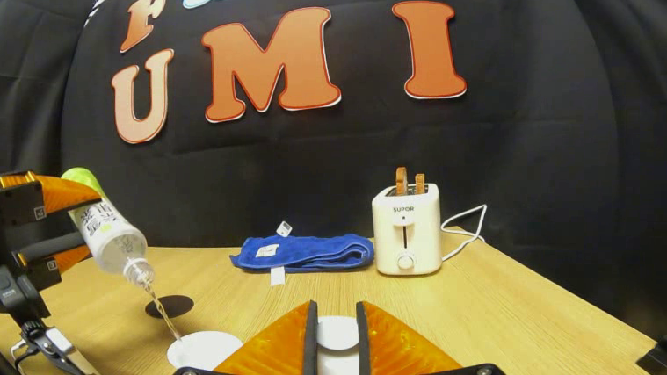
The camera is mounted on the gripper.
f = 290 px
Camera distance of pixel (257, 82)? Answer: About 62.5cm.
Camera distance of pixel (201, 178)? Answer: About 68.8cm.
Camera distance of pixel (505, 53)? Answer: About 49.3cm.
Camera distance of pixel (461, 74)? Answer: About 53.7cm.
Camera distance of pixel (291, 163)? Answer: About 65.1cm.
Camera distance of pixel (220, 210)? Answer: About 70.0cm.
